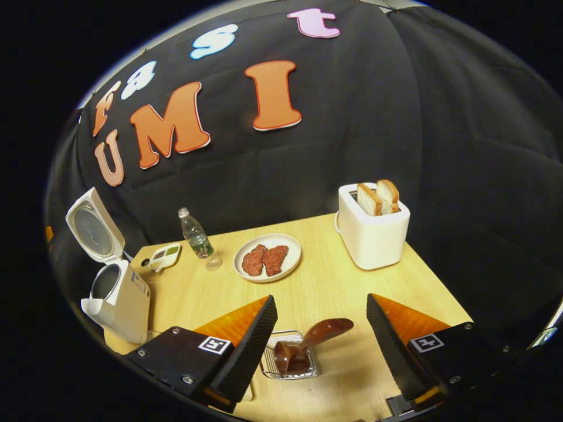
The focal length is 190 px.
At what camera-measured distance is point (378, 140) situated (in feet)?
1.87

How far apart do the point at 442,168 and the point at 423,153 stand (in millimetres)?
110

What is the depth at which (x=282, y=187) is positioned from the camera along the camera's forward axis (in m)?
0.68

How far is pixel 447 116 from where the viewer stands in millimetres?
370

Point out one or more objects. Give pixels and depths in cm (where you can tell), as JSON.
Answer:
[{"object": "brown wooden spoon", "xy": [312, 340]}, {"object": "small dish", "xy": [165, 255], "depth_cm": 67.0}, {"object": "white toaster", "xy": [370, 231], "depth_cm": 32.9}, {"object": "wire chopstick holder", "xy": [304, 375]}, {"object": "water bottle", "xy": [197, 237]}, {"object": "cooker", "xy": [119, 299]}]

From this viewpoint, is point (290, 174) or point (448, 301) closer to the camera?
point (448, 301)

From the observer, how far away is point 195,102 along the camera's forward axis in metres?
0.50

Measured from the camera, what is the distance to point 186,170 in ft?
2.09

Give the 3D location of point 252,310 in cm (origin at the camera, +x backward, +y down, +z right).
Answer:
(-11.3, 7.7, -2.4)

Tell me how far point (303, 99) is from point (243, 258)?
0.60m

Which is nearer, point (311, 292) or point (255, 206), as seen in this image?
point (311, 292)

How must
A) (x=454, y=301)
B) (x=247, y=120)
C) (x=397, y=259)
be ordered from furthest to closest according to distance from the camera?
(x=247, y=120) → (x=397, y=259) → (x=454, y=301)

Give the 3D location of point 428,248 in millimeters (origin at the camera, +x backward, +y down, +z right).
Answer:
(-622, 192, 637)

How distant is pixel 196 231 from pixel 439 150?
34.01 inches

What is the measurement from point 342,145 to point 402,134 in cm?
25.0

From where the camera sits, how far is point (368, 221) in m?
0.33

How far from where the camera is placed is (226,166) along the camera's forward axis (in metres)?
0.63

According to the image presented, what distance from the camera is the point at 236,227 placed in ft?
2.49
